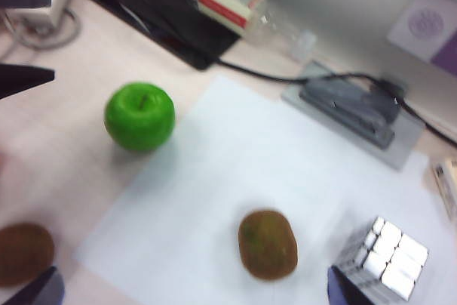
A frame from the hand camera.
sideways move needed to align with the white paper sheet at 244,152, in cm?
2.6 cm to the right
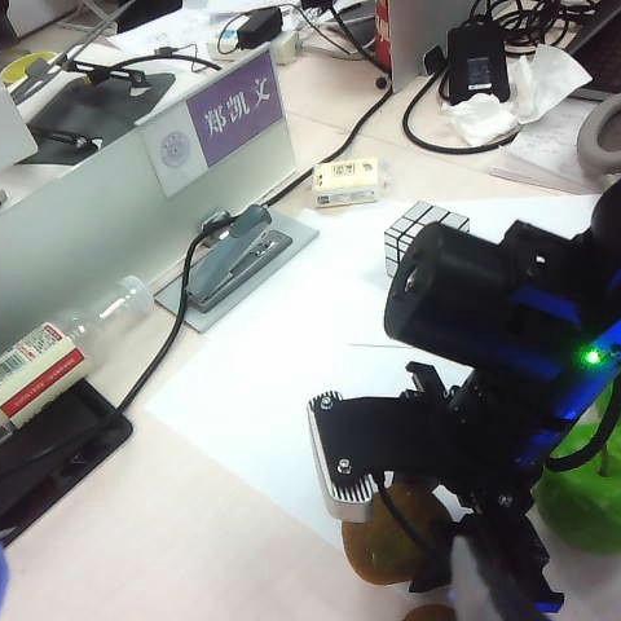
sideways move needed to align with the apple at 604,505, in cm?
20.1 cm to the right
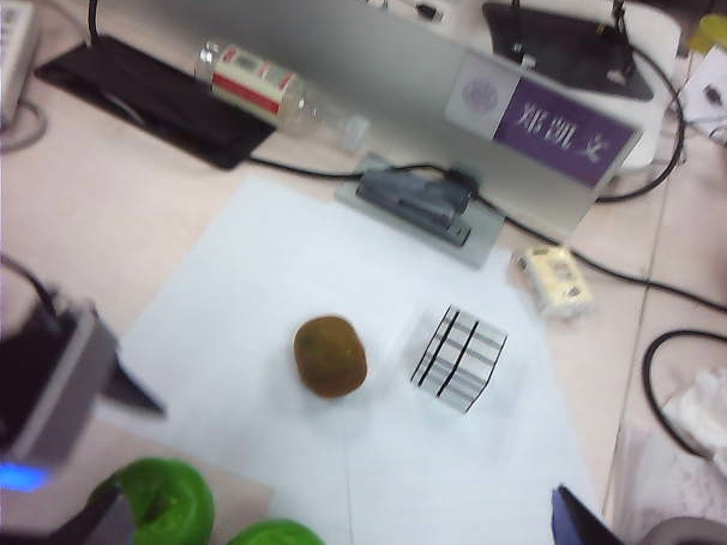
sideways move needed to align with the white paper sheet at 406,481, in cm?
1.6 cm to the right
